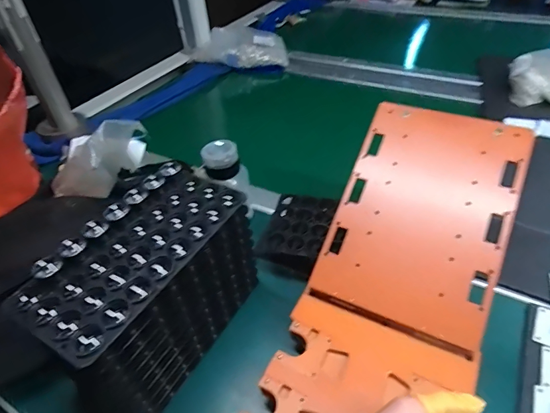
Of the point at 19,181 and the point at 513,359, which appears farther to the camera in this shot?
the point at 19,181

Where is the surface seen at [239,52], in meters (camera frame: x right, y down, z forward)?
(-0.086, -0.369, 0.896)

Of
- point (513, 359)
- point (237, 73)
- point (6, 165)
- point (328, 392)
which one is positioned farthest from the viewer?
point (237, 73)

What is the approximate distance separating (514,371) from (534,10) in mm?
1135

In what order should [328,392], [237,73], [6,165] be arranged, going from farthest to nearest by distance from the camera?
[237,73]
[6,165]
[328,392]

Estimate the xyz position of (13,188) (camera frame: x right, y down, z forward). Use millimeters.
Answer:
(-396, -28, 566)

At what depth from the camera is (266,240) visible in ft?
1.475

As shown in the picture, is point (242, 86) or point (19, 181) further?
point (242, 86)

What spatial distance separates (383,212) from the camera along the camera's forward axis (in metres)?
0.393

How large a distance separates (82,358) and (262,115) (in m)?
0.774

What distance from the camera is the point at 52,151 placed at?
674 mm

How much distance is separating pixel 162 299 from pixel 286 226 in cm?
19.6

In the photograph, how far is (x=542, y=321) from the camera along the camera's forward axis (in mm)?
379

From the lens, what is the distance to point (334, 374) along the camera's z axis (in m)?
0.334

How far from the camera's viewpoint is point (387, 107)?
440 mm

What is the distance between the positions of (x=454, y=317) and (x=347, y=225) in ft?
0.429

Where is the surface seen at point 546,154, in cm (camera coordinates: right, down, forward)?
(41.1, -7.9, 56.7)

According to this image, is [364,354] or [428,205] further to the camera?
[428,205]

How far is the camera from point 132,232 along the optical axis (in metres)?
0.337

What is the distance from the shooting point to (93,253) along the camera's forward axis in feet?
1.023

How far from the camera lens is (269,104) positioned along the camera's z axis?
3.059 feet

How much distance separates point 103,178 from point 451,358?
505mm

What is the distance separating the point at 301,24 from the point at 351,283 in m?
1.024
